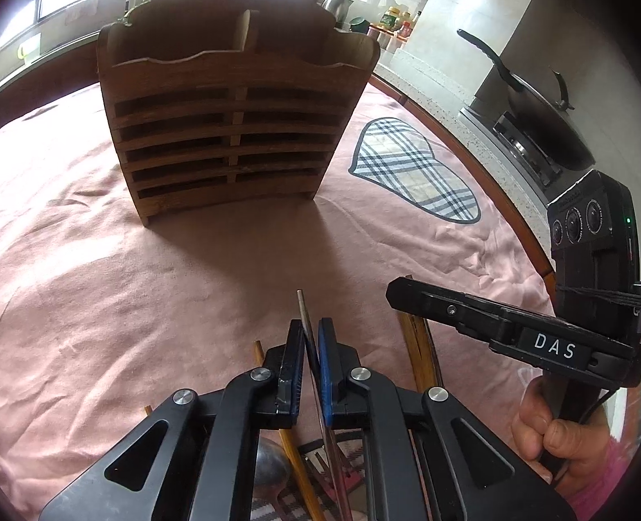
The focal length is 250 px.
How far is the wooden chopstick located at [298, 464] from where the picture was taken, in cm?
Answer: Looks like 10 cm.
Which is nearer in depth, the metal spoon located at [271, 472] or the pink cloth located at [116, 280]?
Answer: The nearer one is the metal spoon.
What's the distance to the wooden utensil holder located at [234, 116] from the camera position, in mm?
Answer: Estimated at 114 mm.
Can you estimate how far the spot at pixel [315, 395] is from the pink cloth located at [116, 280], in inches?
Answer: Around 5 in.
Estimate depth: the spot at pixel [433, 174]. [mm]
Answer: Depth: 288 mm.
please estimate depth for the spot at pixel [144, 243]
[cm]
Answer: Close to 14 cm.
